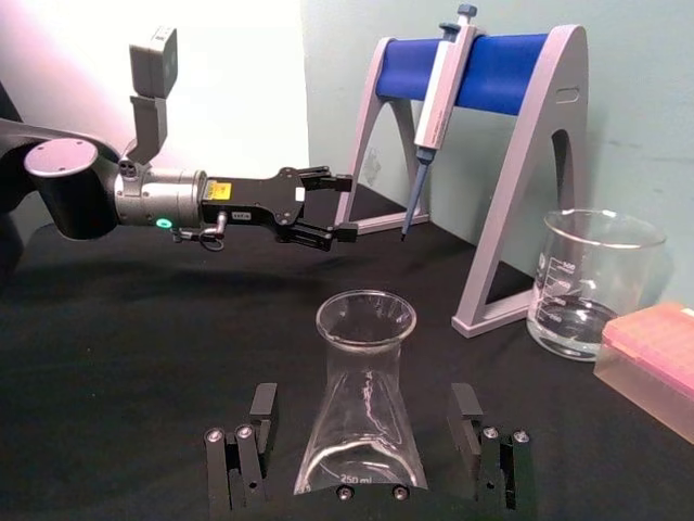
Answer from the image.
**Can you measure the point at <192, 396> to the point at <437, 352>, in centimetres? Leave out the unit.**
21.8

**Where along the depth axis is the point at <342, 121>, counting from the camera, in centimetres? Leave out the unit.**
93.1

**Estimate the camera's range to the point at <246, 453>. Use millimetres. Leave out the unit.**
130

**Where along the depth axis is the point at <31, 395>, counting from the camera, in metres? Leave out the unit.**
0.348

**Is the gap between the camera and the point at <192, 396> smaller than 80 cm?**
Yes

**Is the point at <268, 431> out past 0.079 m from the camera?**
Yes

